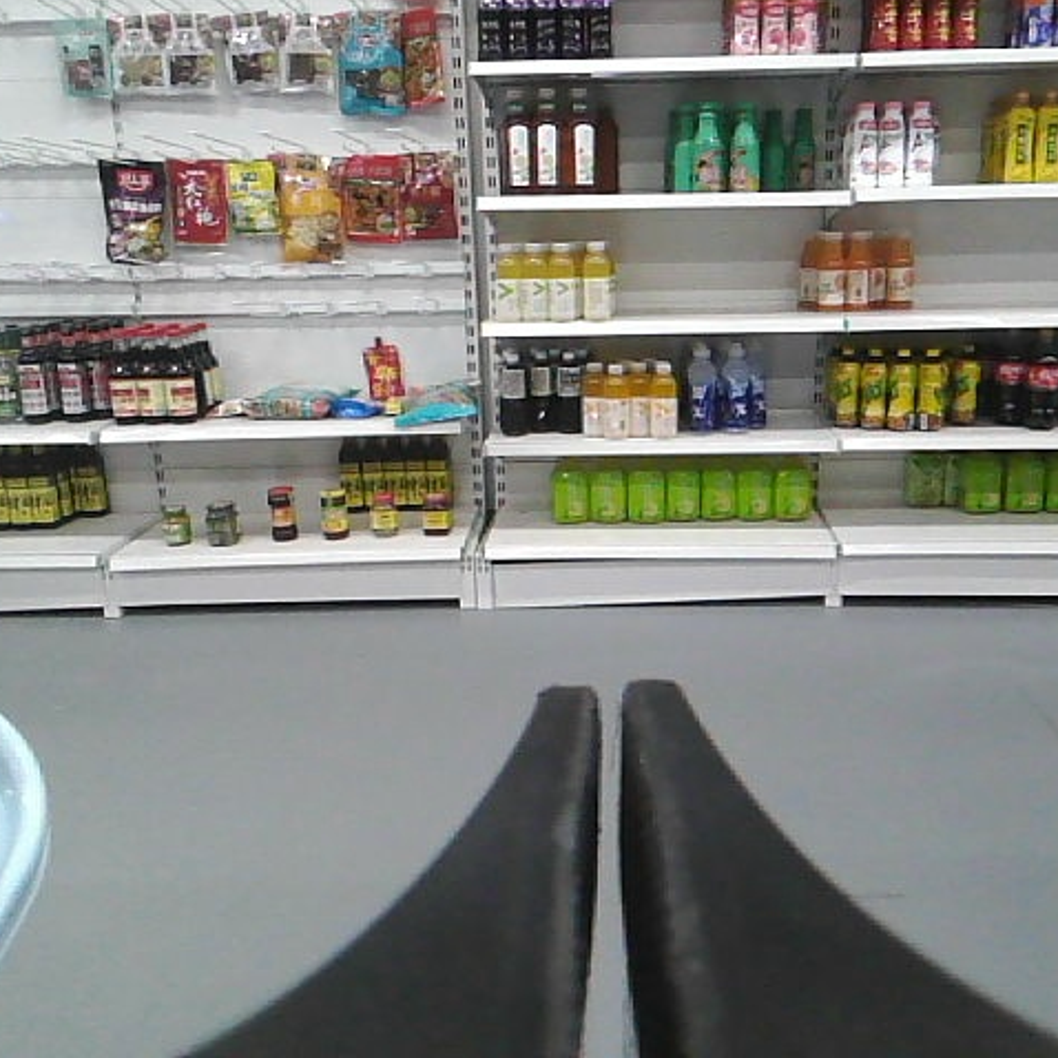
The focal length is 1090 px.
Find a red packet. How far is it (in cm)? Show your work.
Position in the image: (198, 182)
Endpoints: (195, 160), (202, 244)
Size in pixels = sqrt((202 - 195)^2 + (244 - 160)^2) = 84 px
Physical size ≈ 20.9 cm
Depth = focal length * physical size / size in pixels = 1090 * 20.9 / 84 = 271.2 cm
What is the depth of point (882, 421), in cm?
273.6
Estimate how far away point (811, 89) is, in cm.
272.2
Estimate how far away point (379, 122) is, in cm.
281.7
